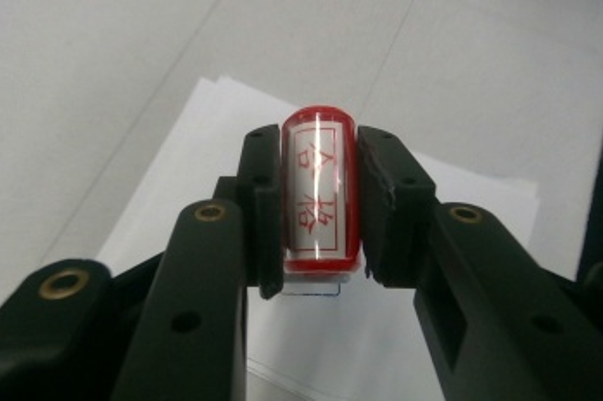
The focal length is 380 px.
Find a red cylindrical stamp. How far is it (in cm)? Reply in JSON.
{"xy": [318, 130], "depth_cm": 10.8}
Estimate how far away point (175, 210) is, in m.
0.157
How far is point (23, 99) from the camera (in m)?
0.174
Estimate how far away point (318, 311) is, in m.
0.145
